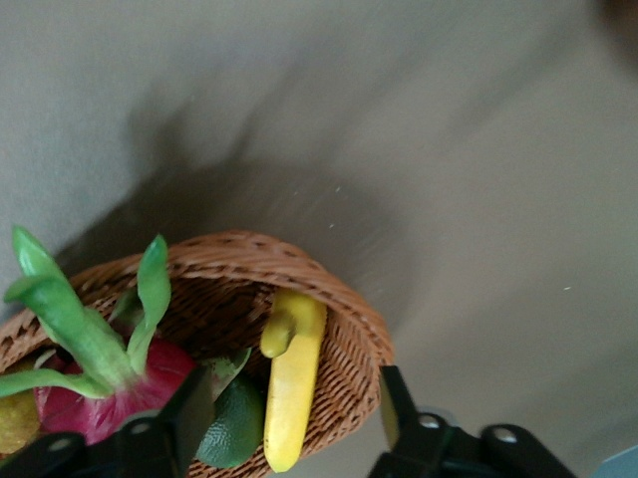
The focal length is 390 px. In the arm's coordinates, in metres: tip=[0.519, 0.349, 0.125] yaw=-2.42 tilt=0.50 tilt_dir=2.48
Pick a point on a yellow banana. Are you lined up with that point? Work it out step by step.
Yellow banana: at (295, 326)
Going straight down, the gripper lands at: (288, 281)
Offset right in the image ≈ 0.001 m
Offset up in the image ≈ -0.030 m
Image right, in the arm's axes = (cos(yaw), sin(yaw)) = (cos(-2.42), sin(-2.42)) = (-0.751, -0.661)
Image up, in the arm's axes = (-sin(yaw), cos(yaw)) = (0.661, -0.751)
Move = offset right × image right + offset up × image up = 0.001 × (-0.751, -0.661) + (-0.030) × (0.661, -0.751) = (-0.021, 0.022) m
New position = tip + move = (0.519, 0.349) + (-0.021, 0.022) = (0.498, 0.371) m
Length of the move = √((-0.021)² + 0.022²) = 0.030 m
Lined up (within 0.02 m)? 0.030 ≥ 0.02, so no
